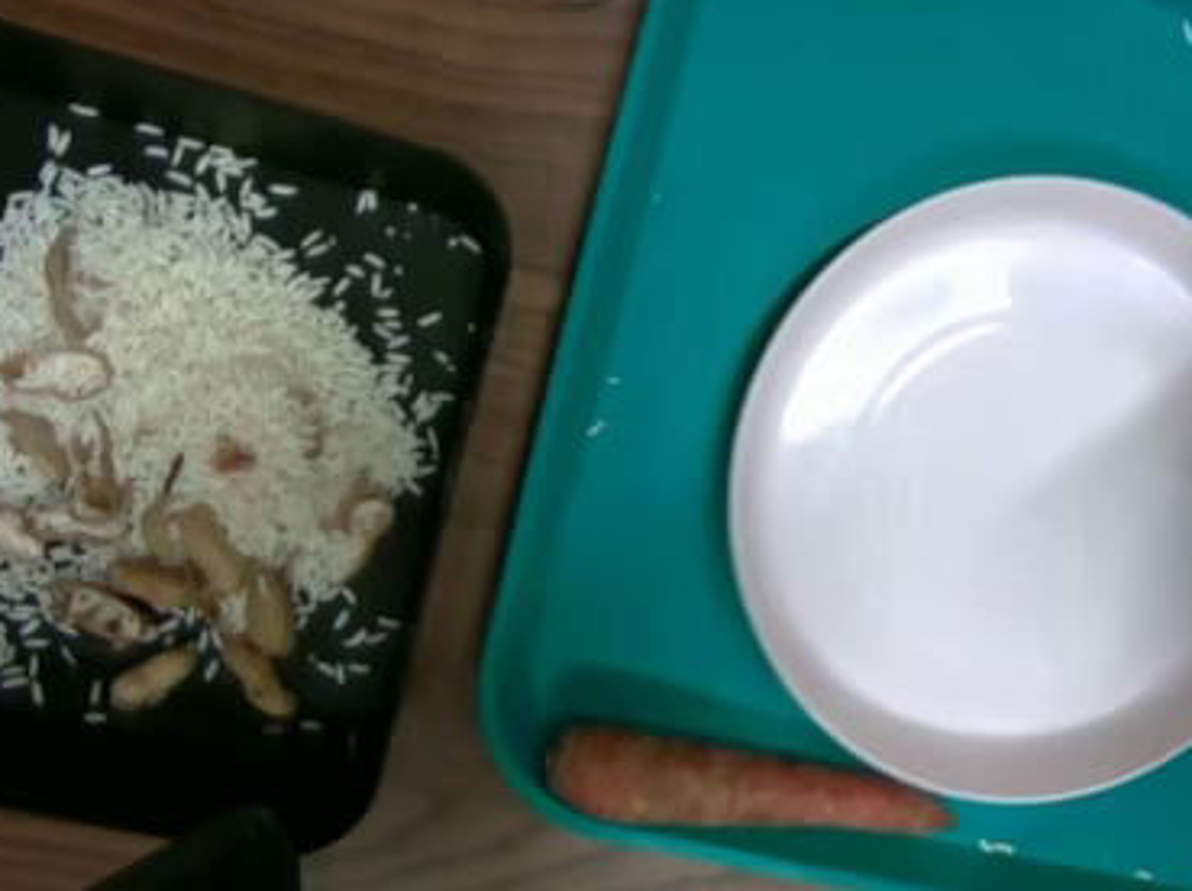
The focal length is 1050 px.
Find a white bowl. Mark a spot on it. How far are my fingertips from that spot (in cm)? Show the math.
Where the fingertips would meet: pixel (746, 867), depth ≈ 9.5 cm
White bowl: pixel (1022, 576), depth ≈ 33.2 cm
Ahead = object depth - fingertip depth = 33.2 - 9.5 = 23.7 cm
Right of the fingertips ≈ 8.5 cm
Down from the fingertips ≈ -0.8 cm
Distance = sqrt(ahead^2 + right^2 + down^2) = sqrt(23.7^2 + 8.5^2 + (-0.8)^2) = 25.2 cm
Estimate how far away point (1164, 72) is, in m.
0.327
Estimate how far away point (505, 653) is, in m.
0.305
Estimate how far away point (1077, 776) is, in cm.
33.5
